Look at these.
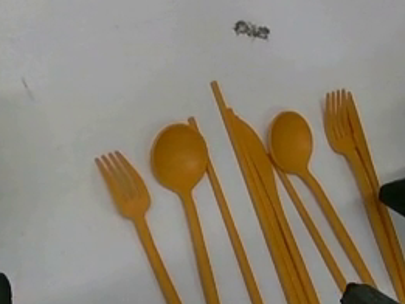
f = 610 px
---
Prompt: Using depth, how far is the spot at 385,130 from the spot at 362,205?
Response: About 67 mm

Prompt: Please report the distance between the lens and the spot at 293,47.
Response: About 483 mm

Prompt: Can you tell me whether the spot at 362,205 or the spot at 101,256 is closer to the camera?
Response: The spot at 101,256

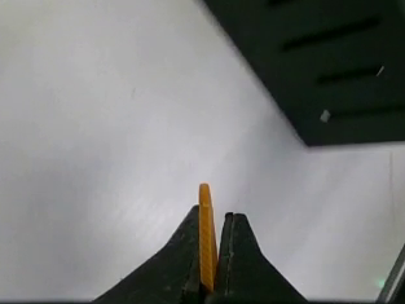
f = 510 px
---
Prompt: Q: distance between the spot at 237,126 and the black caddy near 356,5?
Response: About 118 mm

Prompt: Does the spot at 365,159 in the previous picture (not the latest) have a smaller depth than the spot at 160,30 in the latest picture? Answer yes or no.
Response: No

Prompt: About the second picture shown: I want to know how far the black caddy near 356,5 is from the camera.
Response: About 272 mm

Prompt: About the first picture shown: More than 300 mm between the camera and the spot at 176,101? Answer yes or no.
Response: Yes

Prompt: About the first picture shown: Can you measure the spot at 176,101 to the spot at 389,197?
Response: About 159 mm

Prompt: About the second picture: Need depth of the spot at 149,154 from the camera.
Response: About 309 mm

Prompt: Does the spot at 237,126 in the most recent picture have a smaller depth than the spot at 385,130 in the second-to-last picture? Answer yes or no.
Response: Yes

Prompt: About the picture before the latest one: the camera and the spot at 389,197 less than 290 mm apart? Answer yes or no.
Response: No

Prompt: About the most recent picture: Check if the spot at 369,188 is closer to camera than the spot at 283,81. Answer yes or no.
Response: No

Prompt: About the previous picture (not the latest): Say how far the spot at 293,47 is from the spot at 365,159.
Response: About 102 mm

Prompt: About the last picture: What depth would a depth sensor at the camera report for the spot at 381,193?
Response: About 460 mm

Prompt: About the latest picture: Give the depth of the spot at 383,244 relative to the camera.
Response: About 459 mm

